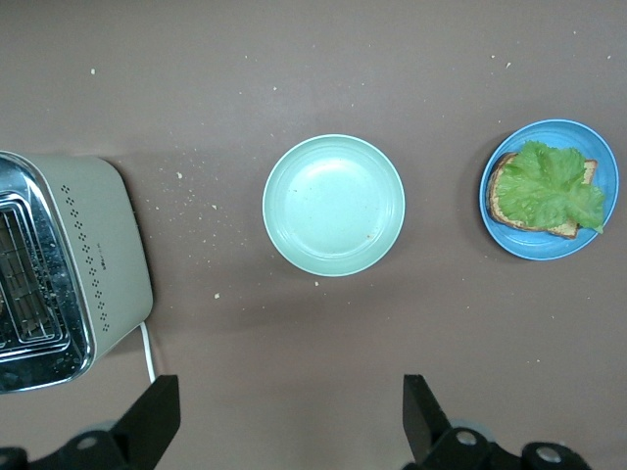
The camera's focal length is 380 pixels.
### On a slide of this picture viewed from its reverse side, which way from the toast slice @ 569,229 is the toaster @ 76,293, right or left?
Right

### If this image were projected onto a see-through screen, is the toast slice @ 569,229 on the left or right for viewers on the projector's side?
Right

